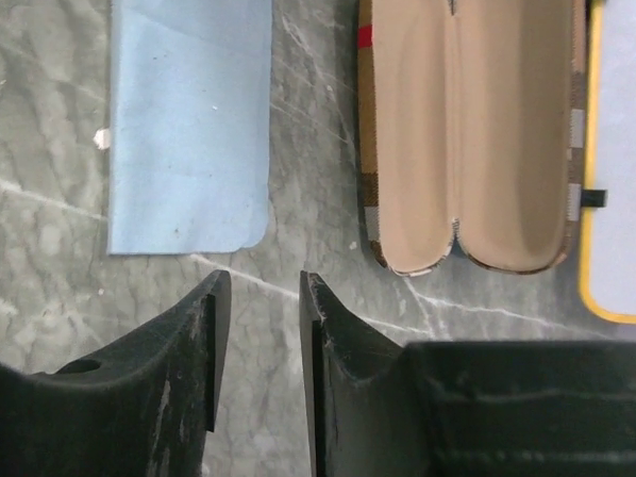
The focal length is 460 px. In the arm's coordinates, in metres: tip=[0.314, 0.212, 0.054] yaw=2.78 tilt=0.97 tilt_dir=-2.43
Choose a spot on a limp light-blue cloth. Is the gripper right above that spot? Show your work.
Limp light-blue cloth: pixel (190, 18)
Where the gripper would land: (200, 266)
Gap right in the image ≈ -0.004 m
Gap up in the image ≈ 0.098 m
Image right, in the arm's axes = (cos(yaw), sin(yaw)) = (cos(2.78), sin(2.78)) = (-0.935, 0.354)
Image up, in the arm's axes = (-sin(yaw), cos(yaw)) = (-0.354, -0.935)
Move = gap right · image right + gap up · image up = -0.004 · (-0.935, 0.354) + 0.098 · (-0.354, -0.935) = (-0.031, -0.093) m
Target = tip + move = (0.314, 0.212) + (-0.031, -0.093) = (0.283, 0.119) m
Length of the move = √((-0.031)² + (-0.093)²) = 0.098 m
Lined up (within 0.02 m)? 0.098 ≥ 0.02, so no
